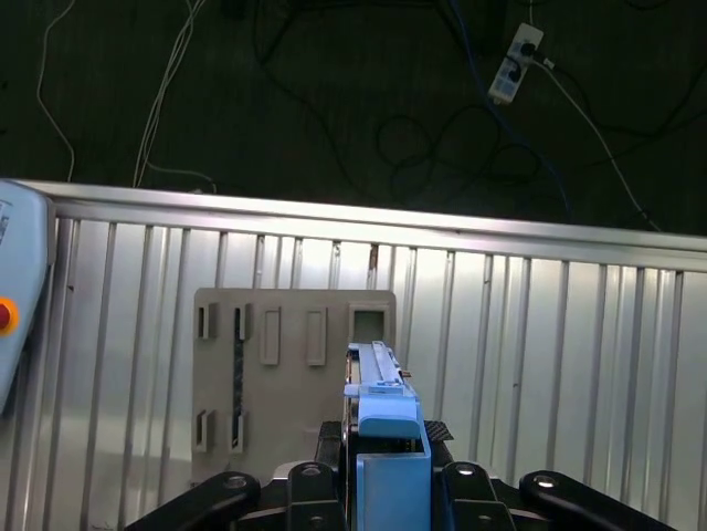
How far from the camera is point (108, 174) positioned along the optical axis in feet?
4.35

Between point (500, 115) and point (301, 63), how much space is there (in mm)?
621

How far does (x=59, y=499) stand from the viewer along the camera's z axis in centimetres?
45.6

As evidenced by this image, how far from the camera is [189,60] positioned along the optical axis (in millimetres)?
1333

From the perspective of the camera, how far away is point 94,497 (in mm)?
455

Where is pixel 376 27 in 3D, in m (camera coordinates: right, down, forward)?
(0.074, -0.739, 1.313)

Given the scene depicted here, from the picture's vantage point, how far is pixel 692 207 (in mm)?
1281

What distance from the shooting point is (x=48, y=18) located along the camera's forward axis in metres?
1.36

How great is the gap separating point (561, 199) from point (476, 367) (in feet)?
3.35

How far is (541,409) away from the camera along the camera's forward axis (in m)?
0.45

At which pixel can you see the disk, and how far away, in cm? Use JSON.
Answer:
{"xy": [376, 371], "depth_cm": 18.7}

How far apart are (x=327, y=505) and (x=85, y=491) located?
487mm

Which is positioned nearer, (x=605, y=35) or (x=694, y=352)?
(x=694, y=352)

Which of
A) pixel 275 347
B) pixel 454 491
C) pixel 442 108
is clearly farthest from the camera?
pixel 442 108

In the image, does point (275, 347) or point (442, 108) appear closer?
point (275, 347)

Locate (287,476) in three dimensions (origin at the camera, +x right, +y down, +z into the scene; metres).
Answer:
(-0.017, 0.053, 0.113)

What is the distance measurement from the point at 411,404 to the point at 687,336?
45.7 centimetres

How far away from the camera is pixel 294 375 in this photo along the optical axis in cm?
44.5
